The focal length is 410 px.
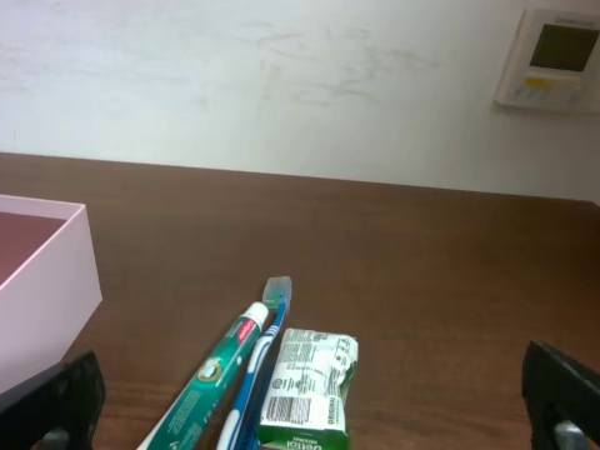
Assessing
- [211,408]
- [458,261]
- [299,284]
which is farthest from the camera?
[458,261]

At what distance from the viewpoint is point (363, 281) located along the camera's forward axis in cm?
41.5

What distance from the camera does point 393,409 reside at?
288 millimetres

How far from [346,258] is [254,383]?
0.204 metres

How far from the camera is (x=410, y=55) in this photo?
55.1 centimetres

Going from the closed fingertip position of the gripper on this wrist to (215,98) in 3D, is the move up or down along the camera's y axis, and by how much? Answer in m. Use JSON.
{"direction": "up", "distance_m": 0.212}

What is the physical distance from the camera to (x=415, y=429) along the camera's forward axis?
277 mm

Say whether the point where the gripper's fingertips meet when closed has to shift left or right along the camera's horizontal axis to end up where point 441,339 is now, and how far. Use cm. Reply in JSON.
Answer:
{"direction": "right", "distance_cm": 12.5}

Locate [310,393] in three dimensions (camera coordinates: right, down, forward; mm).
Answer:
(6, 103, 249)

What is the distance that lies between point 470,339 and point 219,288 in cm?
23.2

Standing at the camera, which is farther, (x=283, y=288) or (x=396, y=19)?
(x=396, y=19)

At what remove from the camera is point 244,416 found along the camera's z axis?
0.257m

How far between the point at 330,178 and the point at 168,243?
11.49 inches

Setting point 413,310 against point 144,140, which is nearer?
point 413,310

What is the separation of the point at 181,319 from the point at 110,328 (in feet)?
0.182

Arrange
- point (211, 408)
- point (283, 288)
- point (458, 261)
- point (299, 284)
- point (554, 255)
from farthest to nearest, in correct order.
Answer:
point (554, 255) → point (458, 261) → point (299, 284) → point (283, 288) → point (211, 408)

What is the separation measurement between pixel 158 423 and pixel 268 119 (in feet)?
1.433

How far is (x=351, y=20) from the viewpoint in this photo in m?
0.525

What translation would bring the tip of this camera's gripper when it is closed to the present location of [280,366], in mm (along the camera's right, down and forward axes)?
(-12, 60, 176)

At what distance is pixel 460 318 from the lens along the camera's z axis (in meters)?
0.384

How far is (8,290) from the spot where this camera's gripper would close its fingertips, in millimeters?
198

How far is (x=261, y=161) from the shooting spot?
0.616 meters

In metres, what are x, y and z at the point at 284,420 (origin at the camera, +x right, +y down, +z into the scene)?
(-0.009, 0.114, 0.236)

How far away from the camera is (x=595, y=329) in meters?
0.395

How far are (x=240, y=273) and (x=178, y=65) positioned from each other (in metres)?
0.313

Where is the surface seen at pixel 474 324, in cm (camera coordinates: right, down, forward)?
(16.3, 9.3, 38.0)

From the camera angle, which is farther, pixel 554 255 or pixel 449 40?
pixel 449 40
